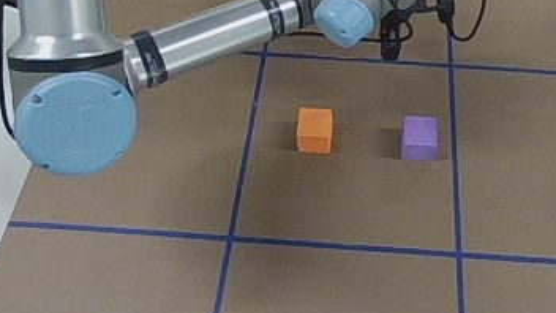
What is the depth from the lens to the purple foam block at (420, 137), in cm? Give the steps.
Edge pixels: (420, 114), (420, 160)
Actual size: about 8.6 cm
Apparent size = 160 - 114 = 46 px
Focal length: about 580 px
Distance from the camera = focal length * actual size / apparent size = 580 * 8.6 / 46 = 108.4 cm
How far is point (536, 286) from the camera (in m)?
0.974
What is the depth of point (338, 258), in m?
0.999
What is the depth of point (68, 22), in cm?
59.9
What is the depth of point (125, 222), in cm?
103.5
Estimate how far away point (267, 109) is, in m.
1.171
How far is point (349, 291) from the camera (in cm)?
96.9
